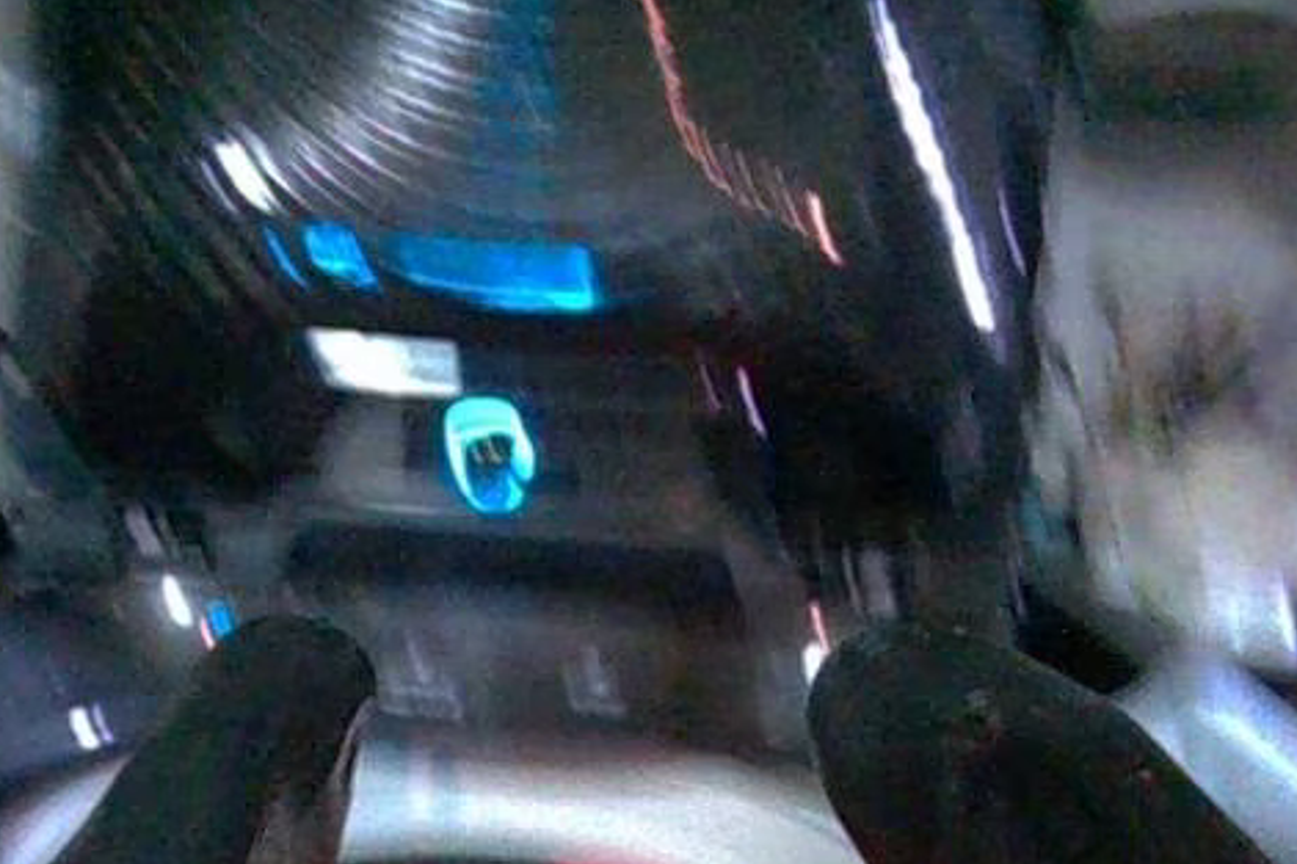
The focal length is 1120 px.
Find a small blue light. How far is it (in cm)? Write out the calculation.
Pixel: (329, 241)
Edges: (321, 221), (349, 284)
Apparent size = √((349 − 321)² + (284 − 221)²) = 69 px
Actual size ≈ 2.9 cm
Depth = focal length × actual size / apparent size = 1120 × 2.9 / 69 = 47.1 cm
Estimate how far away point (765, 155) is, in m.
0.467
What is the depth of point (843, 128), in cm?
46.3
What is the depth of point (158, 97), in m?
0.488
